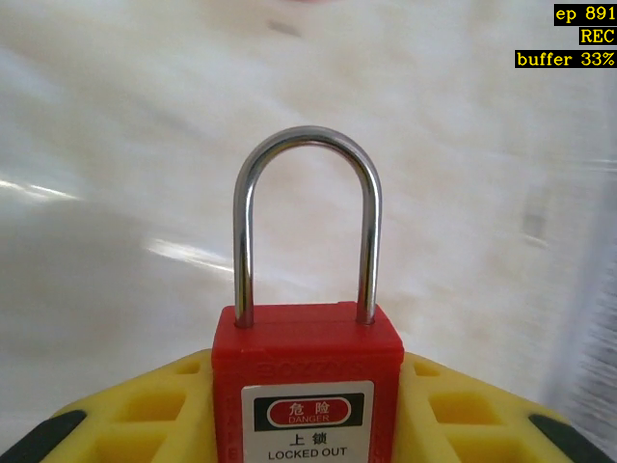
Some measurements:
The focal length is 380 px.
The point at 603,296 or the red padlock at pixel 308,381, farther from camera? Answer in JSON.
{"result": "point at 603,296"}
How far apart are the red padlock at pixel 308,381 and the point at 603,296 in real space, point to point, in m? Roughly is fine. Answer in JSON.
{"result_m": 0.83}
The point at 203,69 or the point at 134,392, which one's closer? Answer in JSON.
{"result": "point at 134,392"}
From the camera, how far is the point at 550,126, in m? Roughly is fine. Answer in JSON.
{"result_m": 0.40}
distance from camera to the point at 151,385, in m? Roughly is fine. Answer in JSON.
{"result_m": 0.07}
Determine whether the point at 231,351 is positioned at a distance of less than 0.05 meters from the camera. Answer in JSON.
{"result": false}
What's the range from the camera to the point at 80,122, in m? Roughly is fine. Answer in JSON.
{"result_m": 0.11}
